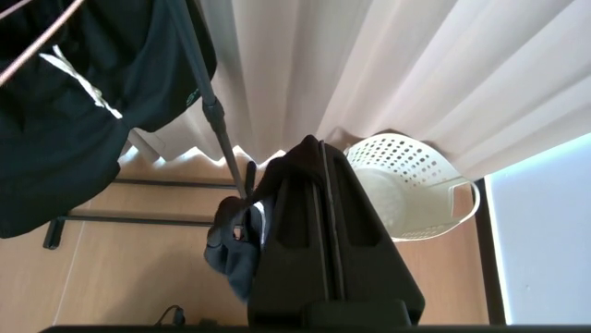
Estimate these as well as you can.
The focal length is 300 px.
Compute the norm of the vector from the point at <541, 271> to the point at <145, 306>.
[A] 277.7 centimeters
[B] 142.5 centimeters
[B] 142.5 centimeters
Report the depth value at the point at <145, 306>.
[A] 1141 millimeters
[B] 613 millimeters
[A] 1141 millimeters
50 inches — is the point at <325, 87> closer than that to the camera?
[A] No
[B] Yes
[B] Yes
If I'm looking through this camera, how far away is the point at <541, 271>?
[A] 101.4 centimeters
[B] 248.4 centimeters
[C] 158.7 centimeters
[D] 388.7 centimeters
[A] 101.4 centimeters
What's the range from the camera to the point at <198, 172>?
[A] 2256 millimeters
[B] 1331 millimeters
[B] 1331 millimeters
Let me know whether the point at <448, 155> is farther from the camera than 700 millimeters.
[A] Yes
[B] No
[A] Yes
